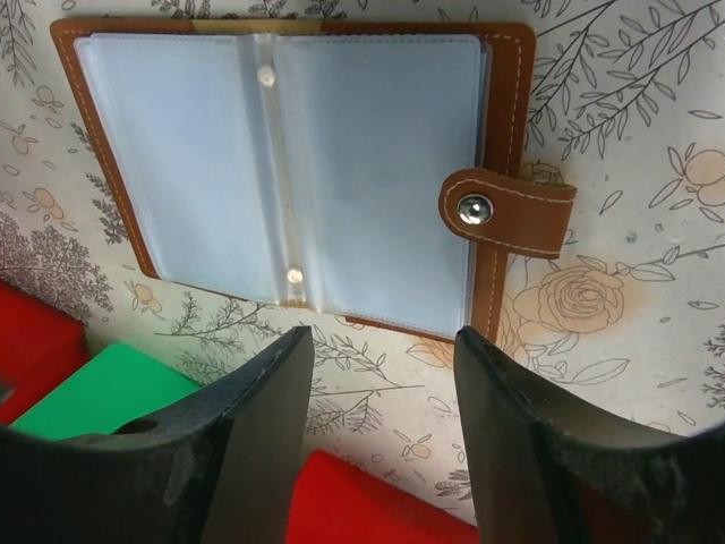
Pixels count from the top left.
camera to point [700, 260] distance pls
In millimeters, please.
approximately 135 millimeters
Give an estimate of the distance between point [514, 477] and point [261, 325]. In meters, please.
approximately 0.157 meters
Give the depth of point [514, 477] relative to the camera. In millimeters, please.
approximately 78 millimeters
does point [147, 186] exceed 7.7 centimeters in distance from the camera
yes
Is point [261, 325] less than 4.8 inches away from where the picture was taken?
no
